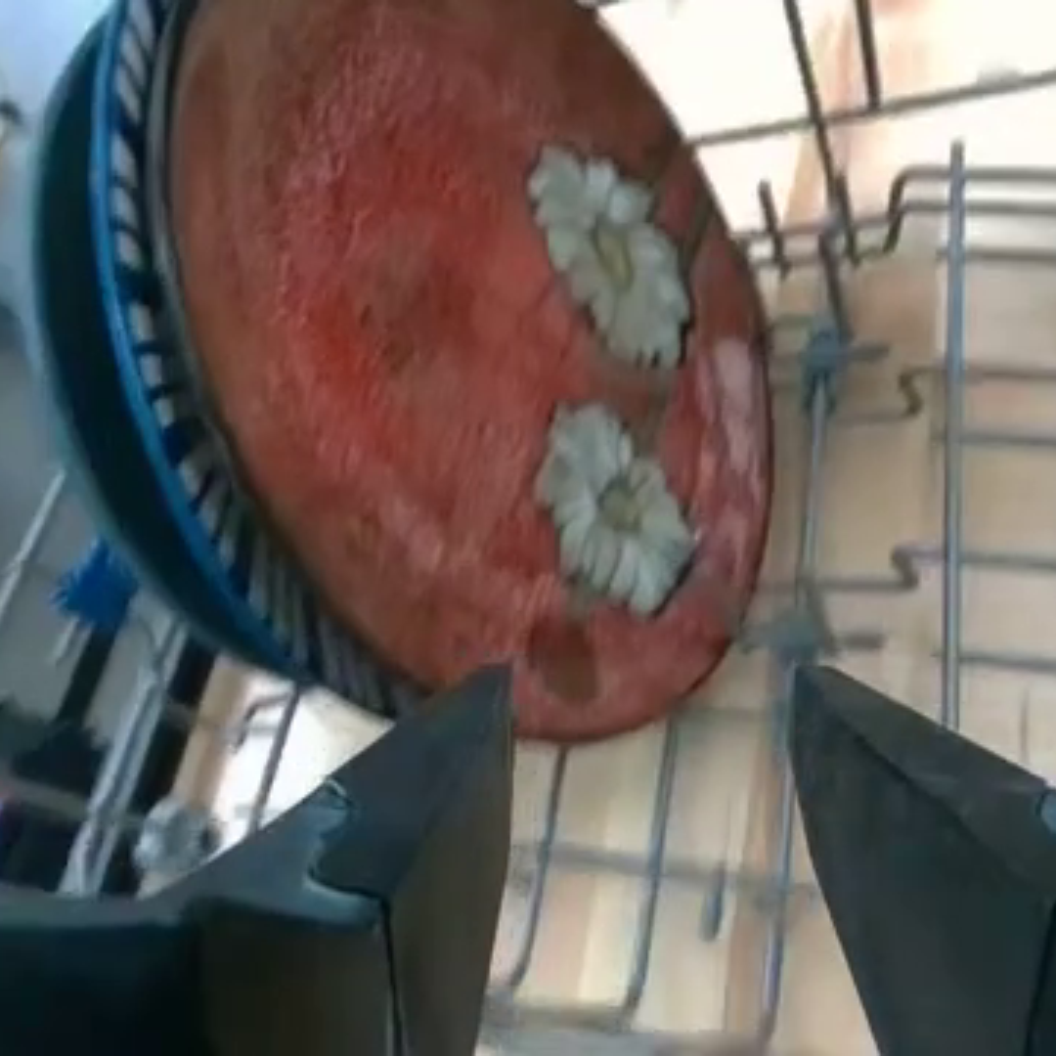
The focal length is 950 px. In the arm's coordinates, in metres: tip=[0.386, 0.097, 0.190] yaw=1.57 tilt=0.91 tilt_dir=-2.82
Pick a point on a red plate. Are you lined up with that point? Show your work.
Red plate: pixel (394, 338)
Where the gripper would land if lowered vertically: (870, 912)
Gap right in the picture ≈ -0.072 m
Gap up in the picture ≈ 0.111 m
Picture right, in the arm's axes = (cos(yaw), sin(yaw)) = (cos(1.57), sin(1.57)) = (0.001, 1.000)
Picture up, in the arm's axes = (-sin(yaw), cos(yaw)) = (-1.000, 0.001)
Move = gap right × picture right + gap up × picture up = -0.072 × (0.001, 1.000) + 0.111 × (-1.000, 0.001) = (-0.111, -0.072) m
Goal = tip + move = (0.386, 0.097) + (-0.111, -0.072) = (0.275, 0.025) m
Distance to move = √((-0.111)² + (-0.072)²) = 0.132 m
Lined up (within 0.02 m)? 0.132 ≥ 0.02, so no
